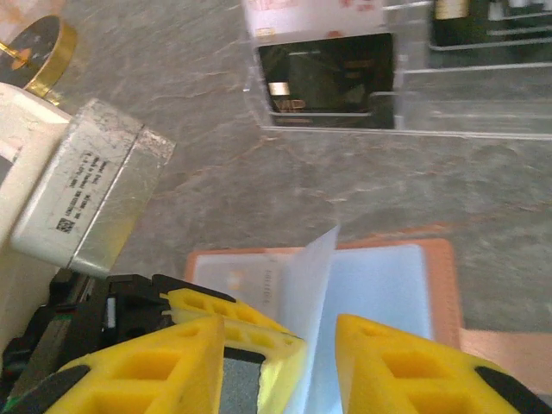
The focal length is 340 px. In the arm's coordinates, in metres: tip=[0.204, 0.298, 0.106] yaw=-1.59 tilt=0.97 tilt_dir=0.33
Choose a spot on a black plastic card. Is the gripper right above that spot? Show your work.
Black plastic card: at (328, 76)
Going straight down, the gripper lands at: (362, 343)
Error right in the picture ≈ 0.003 m
Error up in the picture ≈ 0.144 m
Picture right, in the arm's axes = (cos(yaw), sin(yaw)) = (cos(-1.59), sin(-1.59)) = (-0.019, -1.000)
Picture up, in the arm's axes = (-sin(yaw), cos(yaw)) = (1.000, -0.019)
Move = error right * picture right + error up * picture up = 0.003 * (-0.019, -1.000) + 0.144 * (1.000, -0.019) = (0.144, -0.006) m
Goal = tip + move = (0.204, 0.298) + (0.144, -0.006) = (0.348, 0.292) m
Length of the move = sqrt(0.144^2 + (-0.006)^2) = 0.144 m
Lined up (within 0.02 m)? 0.144 >= 0.02, so no
